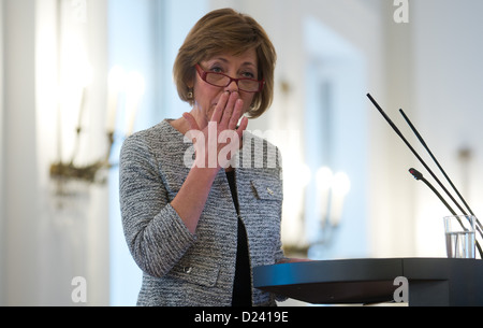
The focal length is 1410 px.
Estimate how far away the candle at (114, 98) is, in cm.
692.6
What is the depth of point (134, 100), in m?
7.309
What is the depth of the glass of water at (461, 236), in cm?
314.6
